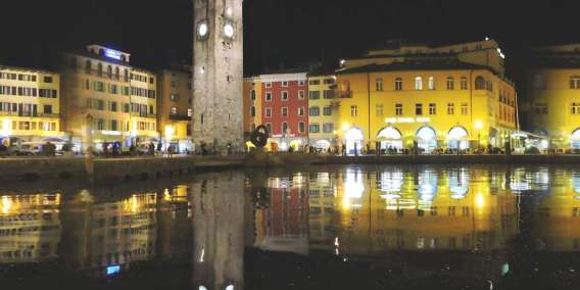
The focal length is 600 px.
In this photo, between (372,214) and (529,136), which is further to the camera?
(529,136)

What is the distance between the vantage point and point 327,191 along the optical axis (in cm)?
2407

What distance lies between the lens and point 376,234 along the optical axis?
11829 mm

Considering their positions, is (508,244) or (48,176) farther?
(48,176)

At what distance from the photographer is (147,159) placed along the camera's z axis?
120 ft

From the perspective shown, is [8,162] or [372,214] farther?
[8,162]

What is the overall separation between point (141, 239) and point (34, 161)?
24724 millimetres

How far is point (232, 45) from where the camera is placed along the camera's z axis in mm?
76409

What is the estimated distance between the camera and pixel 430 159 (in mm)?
56066

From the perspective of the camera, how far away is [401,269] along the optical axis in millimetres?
8564

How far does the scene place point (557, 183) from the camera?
89.6ft

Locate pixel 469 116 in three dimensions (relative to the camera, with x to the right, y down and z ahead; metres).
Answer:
(19.70, -3.08, 64.57)

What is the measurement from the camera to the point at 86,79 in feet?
239

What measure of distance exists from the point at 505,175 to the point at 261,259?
97.8ft

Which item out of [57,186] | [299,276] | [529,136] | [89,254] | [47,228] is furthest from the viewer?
[529,136]

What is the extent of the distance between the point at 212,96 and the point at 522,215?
6225 centimetres

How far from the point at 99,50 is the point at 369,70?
3440 cm

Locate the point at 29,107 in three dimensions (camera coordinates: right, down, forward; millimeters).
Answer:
(-30036, -4322, 70133)

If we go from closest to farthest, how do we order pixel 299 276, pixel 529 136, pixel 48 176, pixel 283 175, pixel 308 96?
pixel 299 276
pixel 48 176
pixel 283 175
pixel 529 136
pixel 308 96

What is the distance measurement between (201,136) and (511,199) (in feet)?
195

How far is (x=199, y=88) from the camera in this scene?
249 feet

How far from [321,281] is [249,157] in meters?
47.1

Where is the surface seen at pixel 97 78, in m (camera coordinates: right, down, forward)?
(-23.69, -8.27, 74.49)
